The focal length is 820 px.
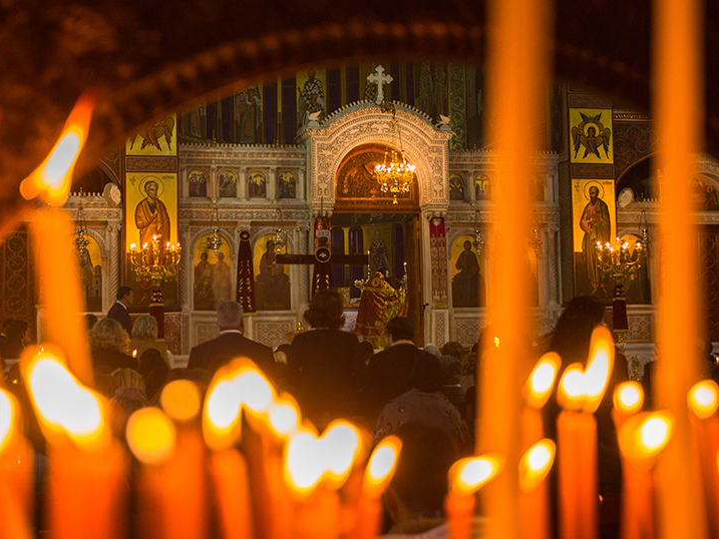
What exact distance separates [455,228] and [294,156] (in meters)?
3.44

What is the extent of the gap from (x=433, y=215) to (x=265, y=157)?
338cm

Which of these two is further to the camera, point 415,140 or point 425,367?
point 415,140

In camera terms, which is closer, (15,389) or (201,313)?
(15,389)

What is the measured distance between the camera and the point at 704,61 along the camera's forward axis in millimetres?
1893

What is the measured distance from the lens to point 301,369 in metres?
4.43

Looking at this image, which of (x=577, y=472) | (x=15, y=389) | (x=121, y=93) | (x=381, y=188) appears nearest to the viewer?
(x=121, y=93)

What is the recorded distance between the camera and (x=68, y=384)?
2.05 metres

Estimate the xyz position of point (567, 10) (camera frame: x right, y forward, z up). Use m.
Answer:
(0.48, 1.90, 0.60)

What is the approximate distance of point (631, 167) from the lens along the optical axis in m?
17.4

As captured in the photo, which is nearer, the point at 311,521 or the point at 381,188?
the point at 311,521

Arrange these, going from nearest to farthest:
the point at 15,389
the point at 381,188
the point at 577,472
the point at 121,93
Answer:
the point at 121,93 → the point at 577,472 → the point at 15,389 → the point at 381,188

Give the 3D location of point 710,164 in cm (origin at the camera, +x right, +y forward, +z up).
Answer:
(713, 1651, 213)

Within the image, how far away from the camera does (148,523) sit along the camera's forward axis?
8.14 feet

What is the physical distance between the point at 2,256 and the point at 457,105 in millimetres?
11249

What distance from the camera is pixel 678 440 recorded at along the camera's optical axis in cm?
278

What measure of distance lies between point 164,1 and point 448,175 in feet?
46.0

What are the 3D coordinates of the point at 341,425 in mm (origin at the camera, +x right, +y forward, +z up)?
(-53, 2407, -460)

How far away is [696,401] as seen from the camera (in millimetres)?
3664

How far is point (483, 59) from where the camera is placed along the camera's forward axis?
77.3 inches

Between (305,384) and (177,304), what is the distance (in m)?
10.8

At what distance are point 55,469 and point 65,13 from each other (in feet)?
4.63

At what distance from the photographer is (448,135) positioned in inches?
611
